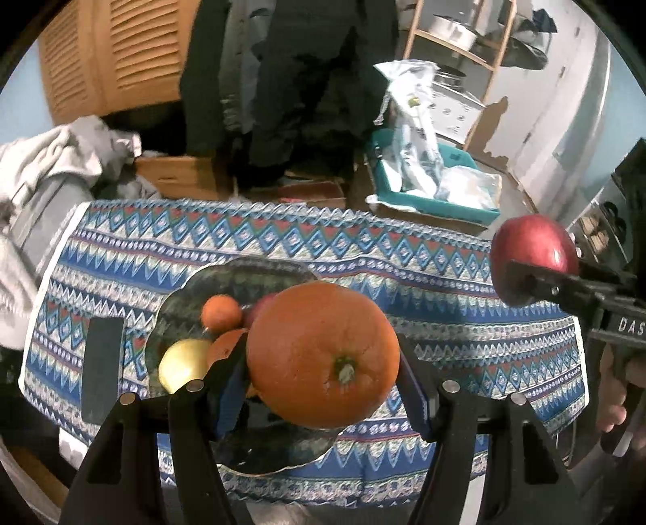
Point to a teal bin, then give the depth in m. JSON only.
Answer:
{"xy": [435, 202], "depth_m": 0.488}

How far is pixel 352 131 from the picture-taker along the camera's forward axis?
1.691ft

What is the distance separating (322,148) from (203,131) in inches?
11.98

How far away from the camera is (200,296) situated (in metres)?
0.29

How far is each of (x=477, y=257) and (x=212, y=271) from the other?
43.7cm

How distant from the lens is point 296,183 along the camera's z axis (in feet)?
2.52

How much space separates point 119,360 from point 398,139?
0.66 m

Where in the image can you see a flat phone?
(101, 371)

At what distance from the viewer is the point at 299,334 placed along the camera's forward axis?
81 millimetres

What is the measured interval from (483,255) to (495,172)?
1.60m

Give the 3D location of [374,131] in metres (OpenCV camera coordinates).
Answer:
(0.137, -0.361, 0.554)

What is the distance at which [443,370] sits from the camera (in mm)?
289

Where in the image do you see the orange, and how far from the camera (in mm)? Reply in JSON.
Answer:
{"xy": [324, 355], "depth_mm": 78}

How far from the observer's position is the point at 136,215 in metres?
0.33

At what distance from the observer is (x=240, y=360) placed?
89 millimetres

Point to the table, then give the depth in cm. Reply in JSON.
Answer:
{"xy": [443, 290], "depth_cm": 35.6}

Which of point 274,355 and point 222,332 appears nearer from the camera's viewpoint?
point 274,355

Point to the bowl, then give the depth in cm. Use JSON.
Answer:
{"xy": [190, 295], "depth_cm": 27.9}

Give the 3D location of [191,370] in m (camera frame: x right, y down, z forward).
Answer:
(-0.127, 0.095, 0.205)

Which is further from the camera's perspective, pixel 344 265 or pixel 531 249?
pixel 344 265

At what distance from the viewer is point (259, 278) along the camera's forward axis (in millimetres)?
326

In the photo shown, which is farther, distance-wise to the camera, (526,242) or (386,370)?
(526,242)

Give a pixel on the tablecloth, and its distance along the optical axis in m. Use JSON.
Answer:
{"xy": [403, 262], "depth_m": 0.356}
